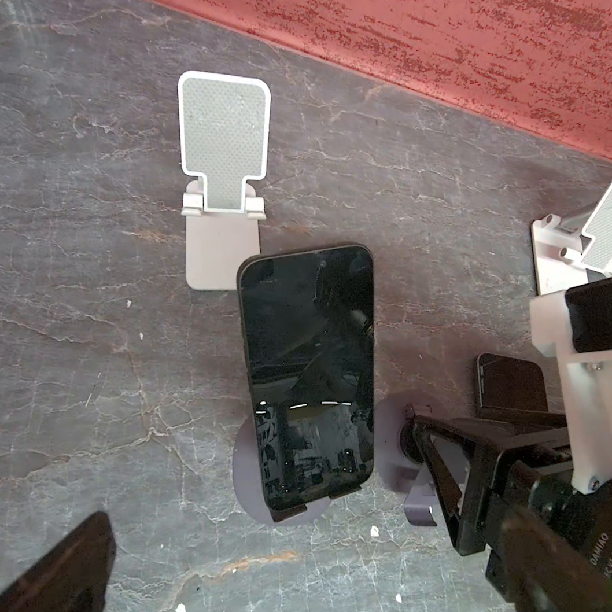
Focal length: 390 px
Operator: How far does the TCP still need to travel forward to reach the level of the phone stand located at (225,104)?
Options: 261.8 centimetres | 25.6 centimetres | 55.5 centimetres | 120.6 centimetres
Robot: 25.6 centimetres
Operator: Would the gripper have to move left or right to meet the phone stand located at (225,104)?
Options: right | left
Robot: left
